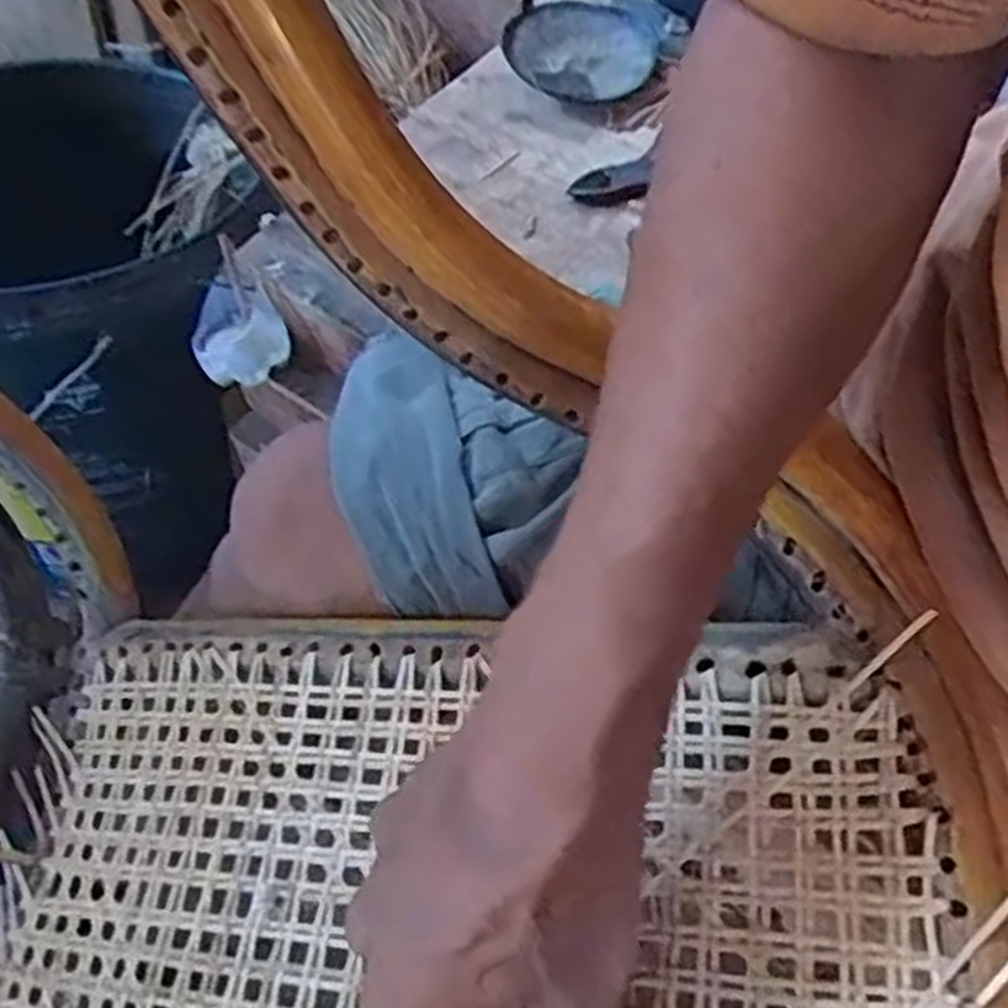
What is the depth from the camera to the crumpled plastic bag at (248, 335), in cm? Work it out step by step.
Opposite edges: (219, 277), (219, 386)
Actual size across the view ≈ 6.4 cm
Size in the image = 386 − 277 = 109 px
Focal length ≈ 980 px
Depth = focal length × actual size / size in the image = 980 × 6.4 / 109 = 57.5 cm
